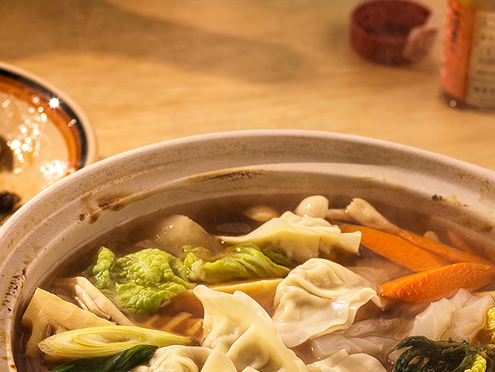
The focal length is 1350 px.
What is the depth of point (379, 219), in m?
0.694
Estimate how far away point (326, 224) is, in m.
0.685
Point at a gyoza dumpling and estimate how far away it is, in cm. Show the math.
Pixel: (301, 233)
Endpoints: (221, 239), (359, 232)
Size in the image = √((359 − 221)² + (239 − 232)²) = 138 px
Actual size ≈ 7.0 cm
Depth = focal length × actual size ÷ size in the image = 1350 × 7.0 ÷ 138 = 68.5 cm
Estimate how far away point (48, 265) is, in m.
0.654
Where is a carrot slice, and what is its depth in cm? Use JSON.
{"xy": [439, 282], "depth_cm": 67.0}
